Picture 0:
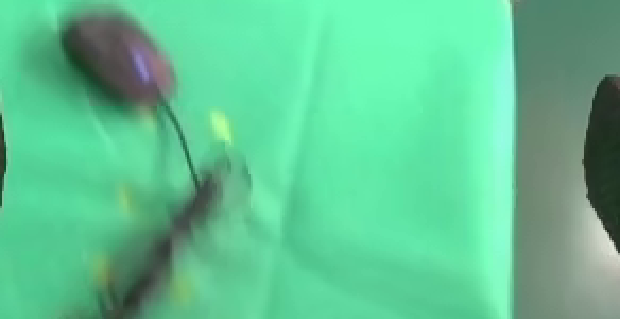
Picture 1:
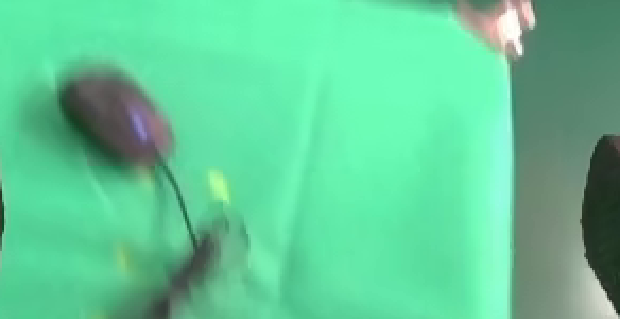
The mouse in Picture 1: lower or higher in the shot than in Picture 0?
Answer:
Lower.
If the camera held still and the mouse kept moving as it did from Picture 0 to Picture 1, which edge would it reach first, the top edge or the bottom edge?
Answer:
The bottom edge.
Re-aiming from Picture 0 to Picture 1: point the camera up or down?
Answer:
Up.
